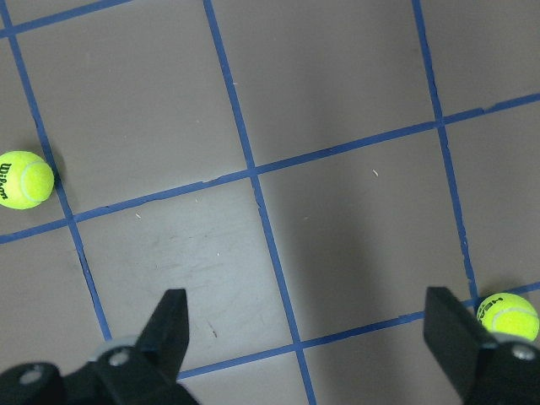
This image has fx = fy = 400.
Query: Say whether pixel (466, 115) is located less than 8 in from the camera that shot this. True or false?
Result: False
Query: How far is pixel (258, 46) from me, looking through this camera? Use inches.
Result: 18.8 in
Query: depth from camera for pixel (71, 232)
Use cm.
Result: 50.1 cm
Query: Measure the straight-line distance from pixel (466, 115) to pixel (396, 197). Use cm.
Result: 13.2 cm
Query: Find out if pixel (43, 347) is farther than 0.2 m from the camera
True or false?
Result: True
